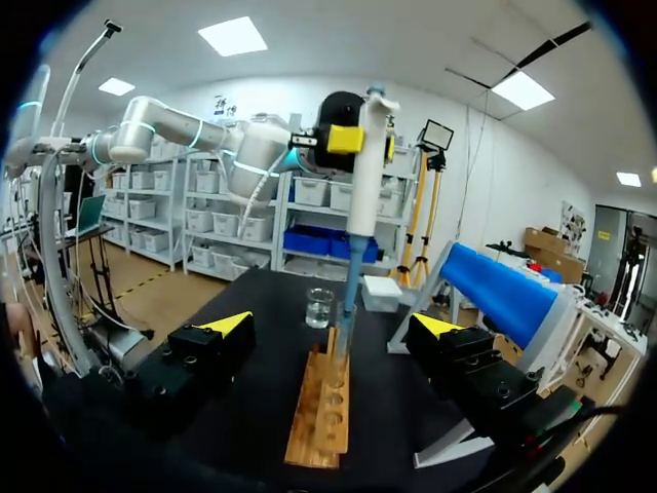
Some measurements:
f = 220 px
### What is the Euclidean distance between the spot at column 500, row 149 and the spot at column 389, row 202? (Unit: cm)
Approximately 208.3cm.

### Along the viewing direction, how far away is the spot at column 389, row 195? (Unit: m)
I'd say 1.764m.

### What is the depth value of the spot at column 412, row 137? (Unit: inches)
It's about 87.0in away.

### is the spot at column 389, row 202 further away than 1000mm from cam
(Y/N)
Y.

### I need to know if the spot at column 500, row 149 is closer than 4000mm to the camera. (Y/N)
Y.

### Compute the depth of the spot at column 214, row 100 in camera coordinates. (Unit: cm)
About 222.2cm from the camera.

